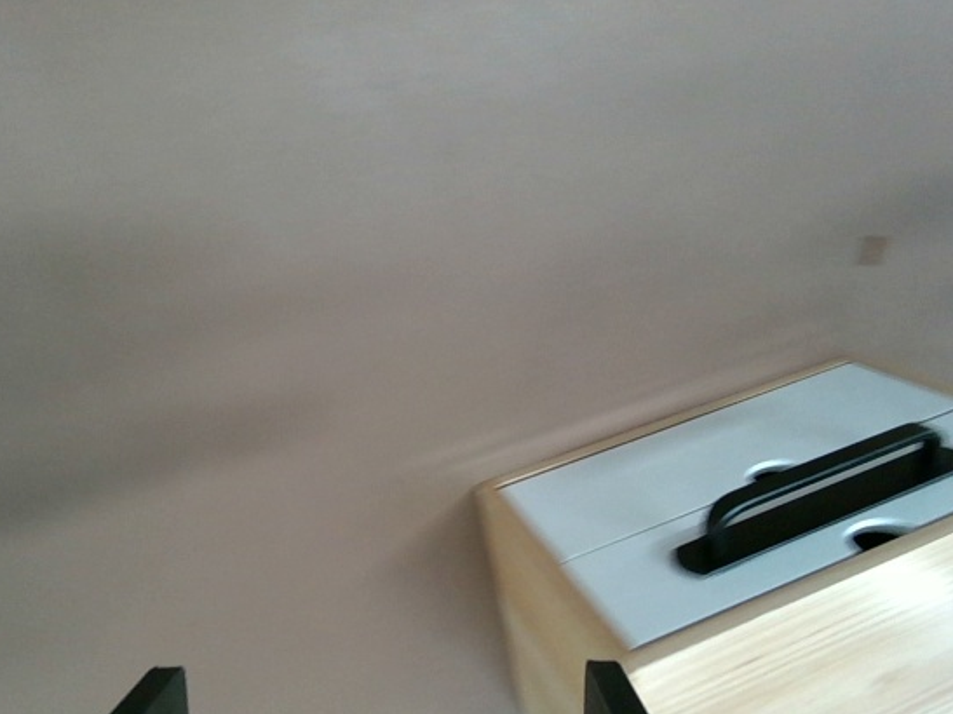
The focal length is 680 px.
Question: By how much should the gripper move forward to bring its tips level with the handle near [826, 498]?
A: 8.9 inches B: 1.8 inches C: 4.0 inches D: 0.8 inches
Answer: A

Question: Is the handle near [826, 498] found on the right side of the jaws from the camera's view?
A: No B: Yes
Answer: B

